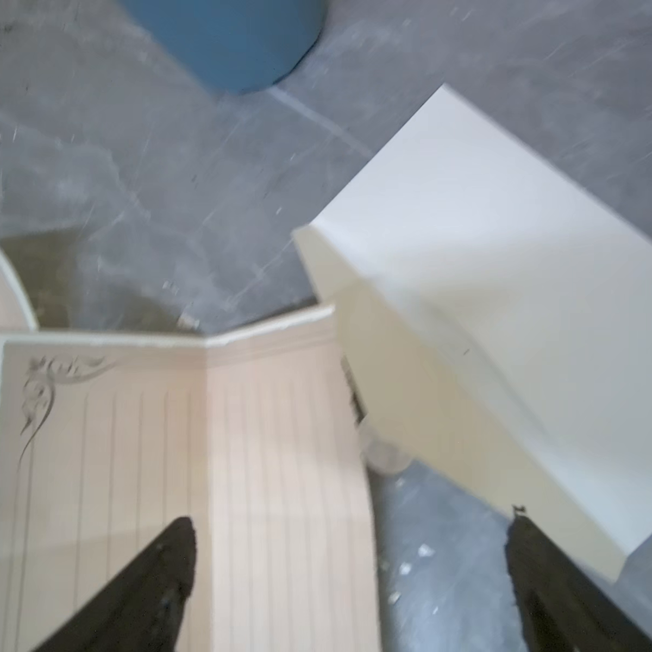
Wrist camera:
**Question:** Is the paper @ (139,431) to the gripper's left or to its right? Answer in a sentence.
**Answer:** From the hand's current position, the paper @ (139,431) is to the left.

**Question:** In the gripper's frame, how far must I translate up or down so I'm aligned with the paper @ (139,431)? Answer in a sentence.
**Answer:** In the gripper's own frame, the vertical correction needed to align with the paper @ (139,431) is 4.4 cm down.

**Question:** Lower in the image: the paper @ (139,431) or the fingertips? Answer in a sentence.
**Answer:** The fingertips are lower in the image.

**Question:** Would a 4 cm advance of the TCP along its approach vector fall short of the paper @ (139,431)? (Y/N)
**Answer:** Y.

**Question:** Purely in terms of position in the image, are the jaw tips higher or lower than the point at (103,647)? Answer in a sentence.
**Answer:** In the image, the jaw tips appear higher than the point at (103,647).

